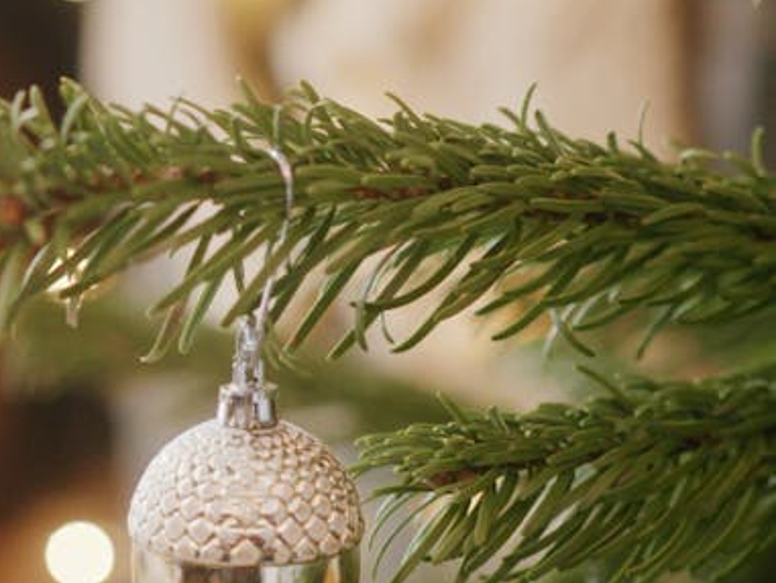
longest dimension the ornament top loop at pixel (253, 329)
(in millimetres) Use a full sentence.
The maximum extent of the ornament top loop at pixel (253, 329) is roughly 52 mm.
The ornament top loop at pixel (253, 329) is how far from the camera in millimetres? Use a full sentence.
Looking through the camera, the ornament top loop at pixel (253, 329) is about 542 mm away.
how far apart the ornament top loop at pixel (253, 329) and the acorn-shaped ornament at pixel (243, 553)
(in millimetres) Use a full sentence.
In the real scene, the ornament top loop at pixel (253, 329) and the acorn-shaped ornament at pixel (243, 553) are separated by 45 mm, point to point.
